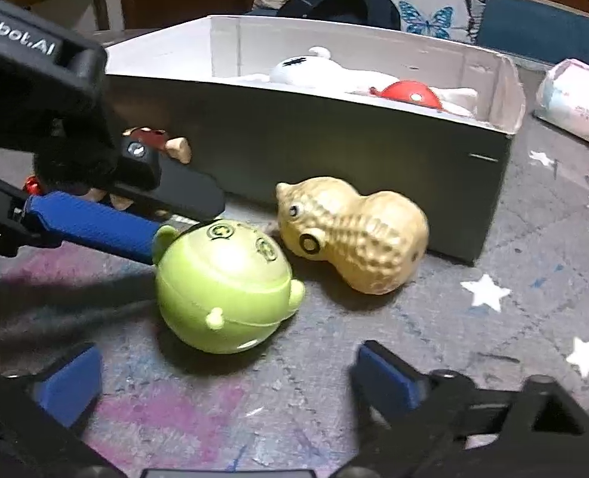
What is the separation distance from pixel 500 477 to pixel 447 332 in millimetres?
130

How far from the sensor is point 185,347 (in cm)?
17.0

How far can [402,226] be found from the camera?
0.567 ft

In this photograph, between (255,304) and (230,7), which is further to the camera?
(230,7)

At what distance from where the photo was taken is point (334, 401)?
0.504 feet

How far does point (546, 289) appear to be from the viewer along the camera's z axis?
201 millimetres

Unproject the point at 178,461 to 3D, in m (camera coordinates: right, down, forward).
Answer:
(-0.037, 0.074, 0.131)

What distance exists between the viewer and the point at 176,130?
0.242 meters

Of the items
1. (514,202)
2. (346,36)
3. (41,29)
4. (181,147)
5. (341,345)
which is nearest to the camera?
(41,29)

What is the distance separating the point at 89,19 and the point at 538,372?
9.438ft

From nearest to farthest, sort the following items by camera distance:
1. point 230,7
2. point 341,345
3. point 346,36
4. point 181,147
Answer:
point 341,345, point 181,147, point 346,36, point 230,7

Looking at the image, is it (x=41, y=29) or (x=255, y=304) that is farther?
(x=255, y=304)

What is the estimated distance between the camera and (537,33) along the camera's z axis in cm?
151.1

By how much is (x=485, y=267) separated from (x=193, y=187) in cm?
15.1

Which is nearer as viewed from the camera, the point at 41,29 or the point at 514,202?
the point at 41,29

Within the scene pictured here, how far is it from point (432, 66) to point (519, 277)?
8.04 inches

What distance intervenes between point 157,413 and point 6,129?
0.108 meters

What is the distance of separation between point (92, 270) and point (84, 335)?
43 mm

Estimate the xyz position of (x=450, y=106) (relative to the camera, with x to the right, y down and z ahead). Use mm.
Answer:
(112, -92, 290)

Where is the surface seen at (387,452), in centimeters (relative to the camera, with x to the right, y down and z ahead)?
(1.6, 3.5, 6.6)

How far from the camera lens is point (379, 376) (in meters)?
0.121

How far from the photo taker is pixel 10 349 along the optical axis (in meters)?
0.160

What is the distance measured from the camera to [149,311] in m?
0.184
